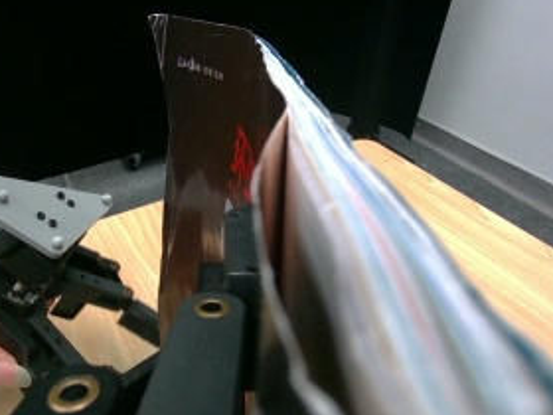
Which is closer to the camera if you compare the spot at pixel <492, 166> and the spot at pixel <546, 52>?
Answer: The spot at pixel <546, 52>
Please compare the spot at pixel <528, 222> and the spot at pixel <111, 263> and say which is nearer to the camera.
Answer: The spot at pixel <111, 263>
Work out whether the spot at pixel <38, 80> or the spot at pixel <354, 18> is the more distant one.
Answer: The spot at pixel <354, 18>
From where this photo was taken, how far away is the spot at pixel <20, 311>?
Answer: 0.7 feet
